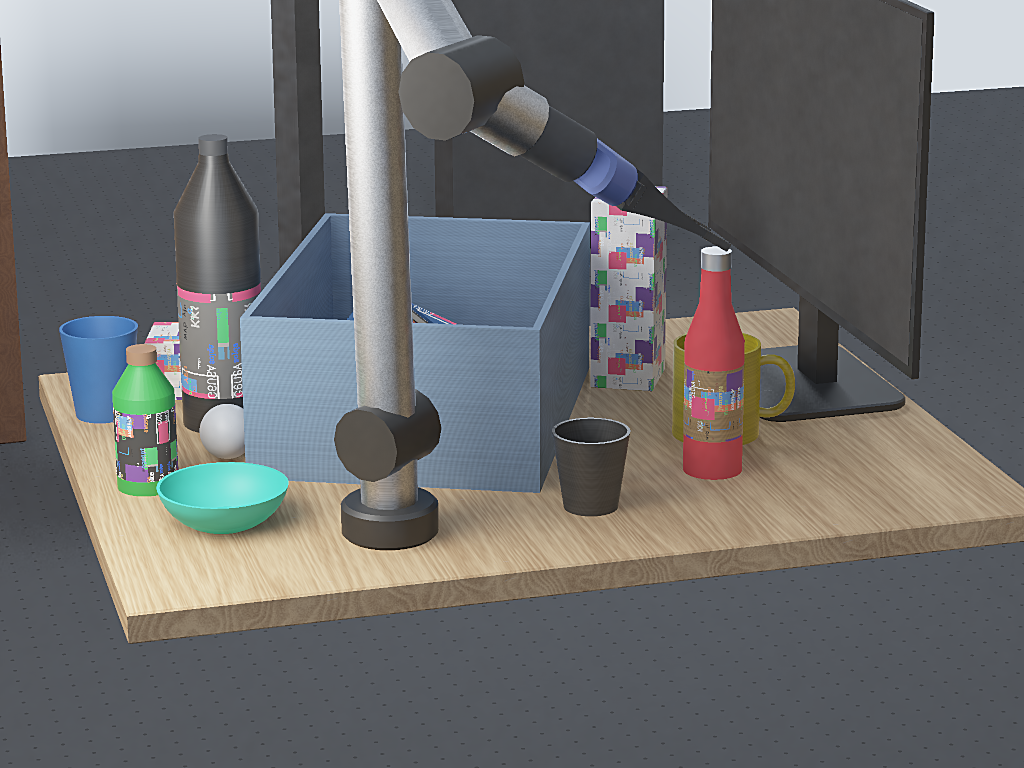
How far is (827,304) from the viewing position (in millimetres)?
2977

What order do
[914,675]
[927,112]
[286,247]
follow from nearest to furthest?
1. [927,112]
2. [914,675]
3. [286,247]

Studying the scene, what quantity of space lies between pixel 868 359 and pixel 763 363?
9.288 ft

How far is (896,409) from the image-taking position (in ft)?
9.858

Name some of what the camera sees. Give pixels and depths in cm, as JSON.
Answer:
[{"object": "bottle", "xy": [714, 376], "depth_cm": 277.2}, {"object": "cup", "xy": [590, 464], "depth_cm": 268.7}]

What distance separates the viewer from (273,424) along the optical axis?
9.166 feet

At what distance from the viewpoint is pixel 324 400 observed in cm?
277.7

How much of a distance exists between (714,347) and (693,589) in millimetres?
1840

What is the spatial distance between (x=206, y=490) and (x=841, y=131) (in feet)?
2.480

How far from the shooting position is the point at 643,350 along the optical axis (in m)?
3.056

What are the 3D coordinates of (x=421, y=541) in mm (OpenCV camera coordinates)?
(-86, 149, 2639)

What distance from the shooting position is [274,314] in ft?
9.438

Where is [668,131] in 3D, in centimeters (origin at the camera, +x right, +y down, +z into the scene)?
(42.6, -68.8, 759.3)

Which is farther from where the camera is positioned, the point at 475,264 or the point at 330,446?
the point at 475,264

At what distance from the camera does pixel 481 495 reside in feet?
9.084

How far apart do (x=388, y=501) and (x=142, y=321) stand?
3.417m

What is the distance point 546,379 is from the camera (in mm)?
2786

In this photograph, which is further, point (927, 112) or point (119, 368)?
point (119, 368)
